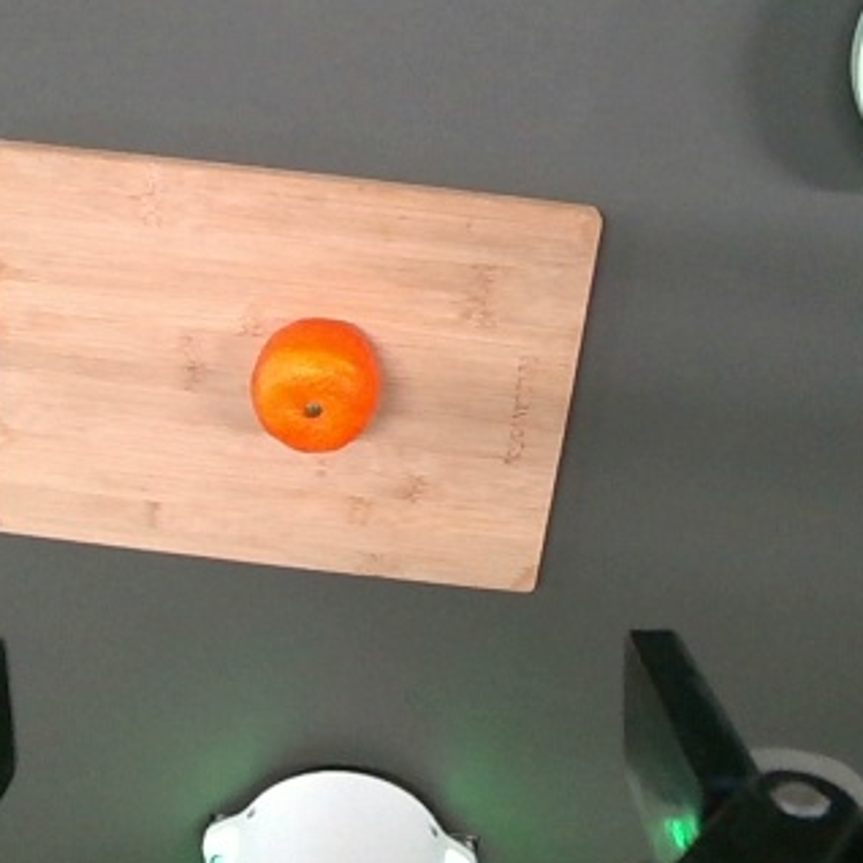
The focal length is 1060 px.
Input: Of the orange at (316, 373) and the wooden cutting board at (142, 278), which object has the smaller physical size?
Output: The orange
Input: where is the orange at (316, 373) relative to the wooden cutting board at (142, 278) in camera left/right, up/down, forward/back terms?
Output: Right: 9.8 centimeters, then down: 4.9 centimeters, then back: 4.3 centimeters
